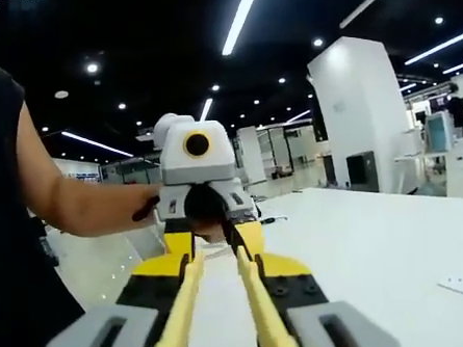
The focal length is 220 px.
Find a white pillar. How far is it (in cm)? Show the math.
Position in the image: (247, 135)
Edges: (246, 128), (256, 182)
Size in the image = sqrt((256 - 246)^2 + (182 - 128)^2) = 55 px
Actual size ≈ 150.9 cm
Depth = focal length * actual size / size in the image = 220 * 150.9 / 55 = 603.6 cm
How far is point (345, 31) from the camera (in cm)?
251.4
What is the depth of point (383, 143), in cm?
234.0
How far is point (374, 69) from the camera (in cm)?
243.8
